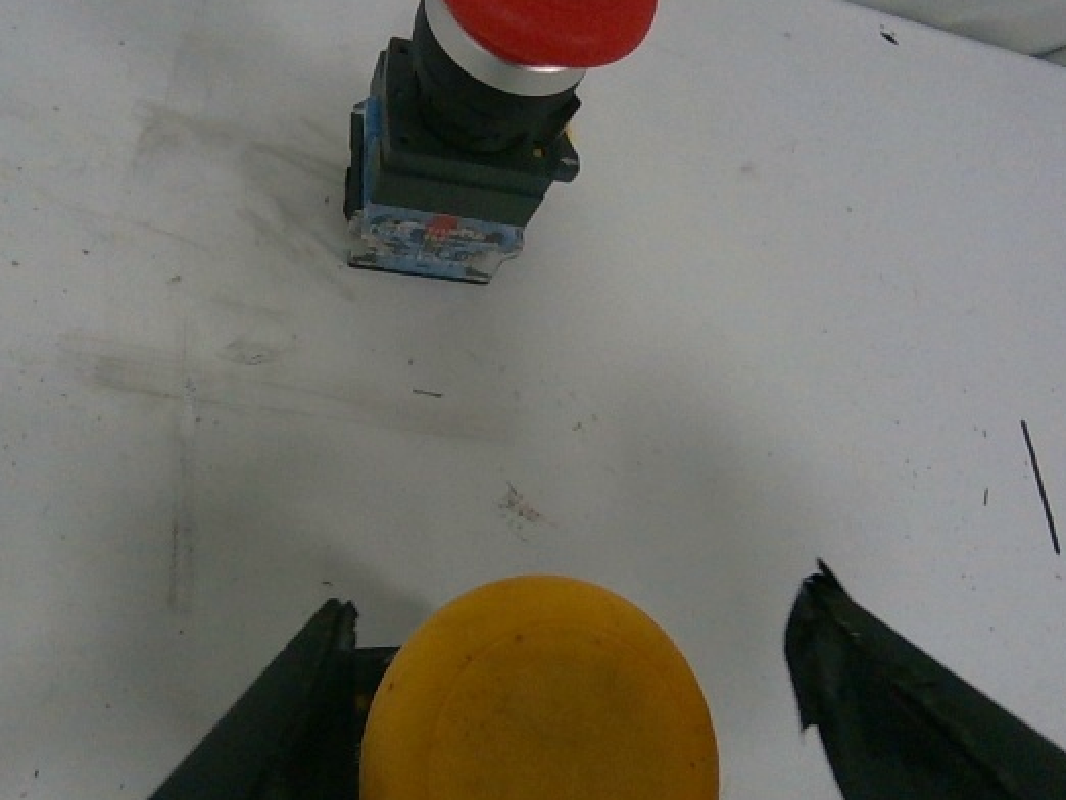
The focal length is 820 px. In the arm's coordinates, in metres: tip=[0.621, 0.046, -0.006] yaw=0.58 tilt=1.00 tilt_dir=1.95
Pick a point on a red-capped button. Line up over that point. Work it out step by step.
Red-capped button: at (515, 47)
Spot straight below the gripper: (539, 606)
Error right in the image ≈ -0.008 m
Error up in the image ≈ 0.075 m
Image right, in the arm's axes = (cos(yaw), sin(yaw)) = (cos(0.58), sin(0.58)) = (0.836, 0.548)
Image up, in the arm's axes = (-sin(yaw), cos(yaw)) = (-0.548, 0.836)
Move = error right × image right + error up × image up = -0.008 × (0.836, 0.548) + 0.075 × (-0.548, 0.836) = (-0.048, 0.058) m
Goal = tip + move = (0.621, 0.046) + (-0.048, 0.058) = (0.573, 0.104) m
Length of the move = √((-0.048)² + 0.058²) = 0.075 m
Lined up before moving (within 0.02 m)? 0.075 ≥ 0.02, so no
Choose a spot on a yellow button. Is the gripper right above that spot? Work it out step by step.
Yellow button: at (540, 741)
Spot straight below the gripper: (539, 606)
Error right in the image ≈ -0.007 m
Error up in the image ≈ -0.017 m
Image right, in the arm's axes = (cos(yaw), sin(yaw)) = (cos(0.58), sin(0.58)) = (0.836, 0.548)
Image up, in the arm's axes = (-sin(yaw), cos(yaw)) = (-0.548, 0.836)
Move = error right × image right + error up × image up = -0.007 × (0.836, 0.548) + (-0.017) × (-0.548, 0.836) = (0.003, -0.018) m
Goal = tip + move = (0.621, 0.046) + (0.003, -0.018) = (0.624, 0.028) m
Length of the move = √(0.003² + (-0.018)²) = 0.018 m
Lined up (within 0.02 m)? 0.018 < 0.02, so yes
